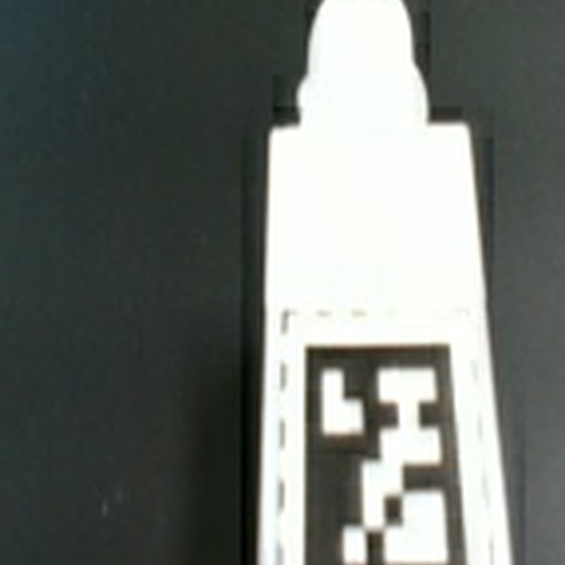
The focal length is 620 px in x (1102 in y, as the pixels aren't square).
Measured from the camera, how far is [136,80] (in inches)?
5.68

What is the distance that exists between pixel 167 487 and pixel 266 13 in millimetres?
70

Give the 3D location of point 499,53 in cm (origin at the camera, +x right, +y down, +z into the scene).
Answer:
(5.1, -3.0, 14.3)

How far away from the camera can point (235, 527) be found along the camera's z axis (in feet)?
0.355

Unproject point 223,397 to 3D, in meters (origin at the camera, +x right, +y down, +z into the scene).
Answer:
(-0.011, 0.012, 0.117)

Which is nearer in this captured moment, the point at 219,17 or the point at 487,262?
the point at 487,262

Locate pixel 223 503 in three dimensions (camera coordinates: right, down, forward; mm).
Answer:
(-10, 22, 110)

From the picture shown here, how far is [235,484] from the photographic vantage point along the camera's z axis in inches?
4.36

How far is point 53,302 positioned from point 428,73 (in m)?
0.084

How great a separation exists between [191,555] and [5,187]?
0.062 m

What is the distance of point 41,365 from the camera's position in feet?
0.396

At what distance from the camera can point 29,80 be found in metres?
0.145

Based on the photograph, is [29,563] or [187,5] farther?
[187,5]

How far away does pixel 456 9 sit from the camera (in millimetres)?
148

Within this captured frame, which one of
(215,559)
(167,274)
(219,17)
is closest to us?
(215,559)

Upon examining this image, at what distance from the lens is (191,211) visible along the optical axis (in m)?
0.131

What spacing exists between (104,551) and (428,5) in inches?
3.92

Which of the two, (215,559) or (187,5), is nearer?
(215,559)

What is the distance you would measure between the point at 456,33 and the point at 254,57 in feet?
0.156

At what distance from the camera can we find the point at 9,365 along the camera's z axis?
0.121 m

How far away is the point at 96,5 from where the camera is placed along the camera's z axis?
15.3cm

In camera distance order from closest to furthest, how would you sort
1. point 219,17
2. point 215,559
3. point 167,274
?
point 215,559
point 167,274
point 219,17
